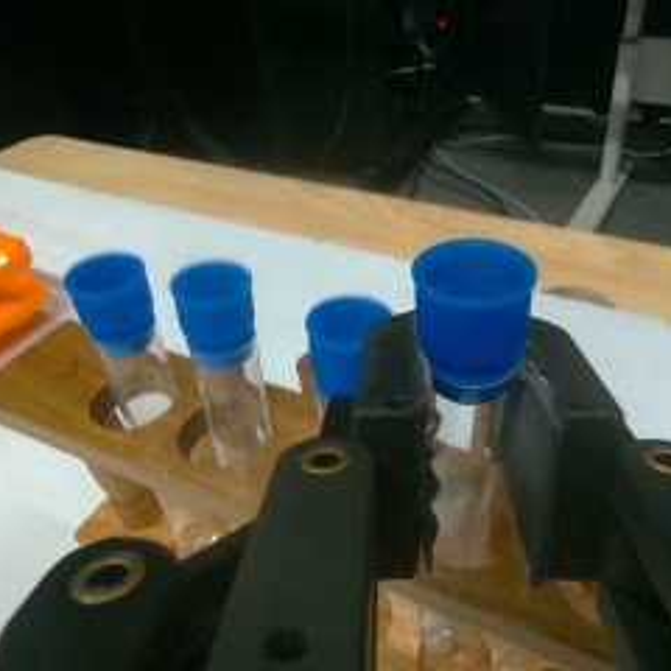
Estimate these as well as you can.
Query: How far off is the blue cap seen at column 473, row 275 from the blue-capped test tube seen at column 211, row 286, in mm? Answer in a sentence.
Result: The Euclidean distance from the blue-capped test tube seen at column 211, row 286 to the blue cap seen at column 473, row 275 measures 70 millimeters.
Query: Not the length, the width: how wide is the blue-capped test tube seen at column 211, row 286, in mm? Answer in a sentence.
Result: The blue-capped test tube seen at column 211, row 286 is approximately 13 millimeters in width.
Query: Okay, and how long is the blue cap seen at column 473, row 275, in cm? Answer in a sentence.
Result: The true length of the blue cap seen at column 473, row 275, not its pixel size, is 2 centimeters.
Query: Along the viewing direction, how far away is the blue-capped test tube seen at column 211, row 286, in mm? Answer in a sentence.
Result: In camera coordinates, the blue-capped test tube seen at column 211, row 286 has a depth of 123 millimeters.
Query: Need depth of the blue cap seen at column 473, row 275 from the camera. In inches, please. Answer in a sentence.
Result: The estimated depth of the blue cap seen at column 473, row 275 from the camera is 3 inches.
